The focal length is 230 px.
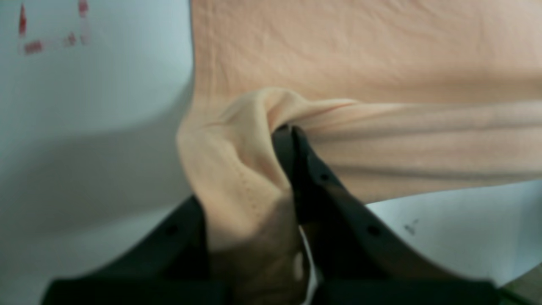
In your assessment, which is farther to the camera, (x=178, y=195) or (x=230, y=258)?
(x=178, y=195)

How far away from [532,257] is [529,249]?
0.035 feet

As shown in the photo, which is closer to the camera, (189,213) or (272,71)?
(189,213)

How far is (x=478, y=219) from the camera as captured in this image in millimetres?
255

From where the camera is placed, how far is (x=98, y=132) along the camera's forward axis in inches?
9.01

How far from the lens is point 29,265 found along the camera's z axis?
0.22 m

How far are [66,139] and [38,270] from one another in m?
0.13

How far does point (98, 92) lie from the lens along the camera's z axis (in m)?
0.23

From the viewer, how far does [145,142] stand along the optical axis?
230 mm

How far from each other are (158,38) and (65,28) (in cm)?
9.6

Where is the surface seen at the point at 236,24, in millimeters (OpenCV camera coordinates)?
(-36, -121, 212)

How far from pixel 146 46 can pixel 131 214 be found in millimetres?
172

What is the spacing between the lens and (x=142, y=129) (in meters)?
0.23

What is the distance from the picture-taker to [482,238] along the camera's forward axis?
0.831 ft

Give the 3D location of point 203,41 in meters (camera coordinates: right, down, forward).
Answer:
(-0.069, -0.109, 0.219)

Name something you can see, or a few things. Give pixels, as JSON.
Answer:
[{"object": "t-shirt", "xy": [237, 169]}]

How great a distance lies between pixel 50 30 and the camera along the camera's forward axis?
0.758 ft
